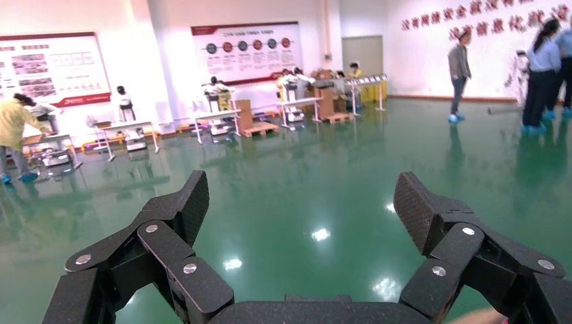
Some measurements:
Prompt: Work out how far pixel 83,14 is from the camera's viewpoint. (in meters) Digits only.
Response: 5.169

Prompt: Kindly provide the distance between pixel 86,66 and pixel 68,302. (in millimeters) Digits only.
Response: 6676

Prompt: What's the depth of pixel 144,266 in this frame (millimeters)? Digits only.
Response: 101

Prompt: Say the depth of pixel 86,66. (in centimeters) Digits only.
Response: 535.9

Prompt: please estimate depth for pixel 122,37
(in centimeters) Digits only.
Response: 547.0

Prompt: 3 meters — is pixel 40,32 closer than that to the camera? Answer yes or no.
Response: no

